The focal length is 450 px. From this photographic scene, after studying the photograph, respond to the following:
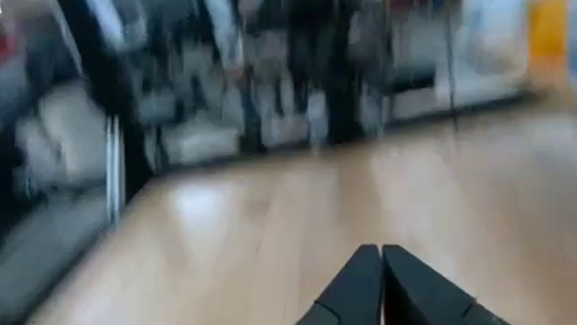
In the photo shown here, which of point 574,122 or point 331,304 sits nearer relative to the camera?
point 331,304

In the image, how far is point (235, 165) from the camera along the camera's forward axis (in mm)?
783

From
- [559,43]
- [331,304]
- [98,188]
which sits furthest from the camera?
[98,188]

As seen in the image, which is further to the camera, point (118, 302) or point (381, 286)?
point (118, 302)

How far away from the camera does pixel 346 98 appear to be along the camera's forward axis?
0.727 m

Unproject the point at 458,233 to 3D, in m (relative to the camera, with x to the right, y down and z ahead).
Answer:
(0.169, 0.070, 0.422)

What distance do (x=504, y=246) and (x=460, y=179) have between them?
0.157 m

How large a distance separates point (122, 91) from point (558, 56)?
61.4cm

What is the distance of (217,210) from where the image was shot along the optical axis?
0.619 metres

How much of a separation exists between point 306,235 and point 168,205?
0.273 metres

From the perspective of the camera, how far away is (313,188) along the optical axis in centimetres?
61.0

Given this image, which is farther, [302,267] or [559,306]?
[302,267]

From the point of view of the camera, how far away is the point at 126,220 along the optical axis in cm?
66.9

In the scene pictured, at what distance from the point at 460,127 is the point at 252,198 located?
343 millimetres

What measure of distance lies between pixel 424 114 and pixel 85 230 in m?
0.551

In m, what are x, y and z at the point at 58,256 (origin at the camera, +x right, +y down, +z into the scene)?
(-0.297, 0.124, 0.609)

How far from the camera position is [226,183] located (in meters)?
0.709

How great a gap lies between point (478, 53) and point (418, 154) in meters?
0.191

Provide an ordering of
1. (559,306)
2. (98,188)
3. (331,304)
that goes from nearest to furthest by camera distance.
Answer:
1. (331,304)
2. (559,306)
3. (98,188)

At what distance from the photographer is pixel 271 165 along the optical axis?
2.426ft

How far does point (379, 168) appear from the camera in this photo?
620 millimetres

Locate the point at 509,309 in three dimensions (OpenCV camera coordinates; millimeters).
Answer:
(166, 110, 312)

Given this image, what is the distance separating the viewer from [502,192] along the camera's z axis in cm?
47.1
